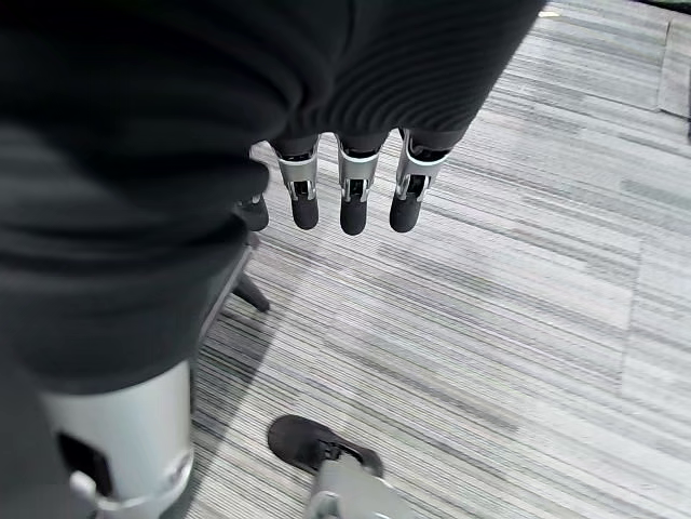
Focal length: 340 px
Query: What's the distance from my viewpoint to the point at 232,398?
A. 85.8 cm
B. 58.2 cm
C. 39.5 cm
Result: B
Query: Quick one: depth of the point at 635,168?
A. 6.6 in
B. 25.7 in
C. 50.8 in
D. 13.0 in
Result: B
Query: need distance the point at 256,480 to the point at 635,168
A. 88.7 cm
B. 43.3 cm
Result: A
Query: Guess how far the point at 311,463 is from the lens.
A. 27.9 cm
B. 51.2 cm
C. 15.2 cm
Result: B
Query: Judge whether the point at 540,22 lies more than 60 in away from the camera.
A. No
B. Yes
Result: A
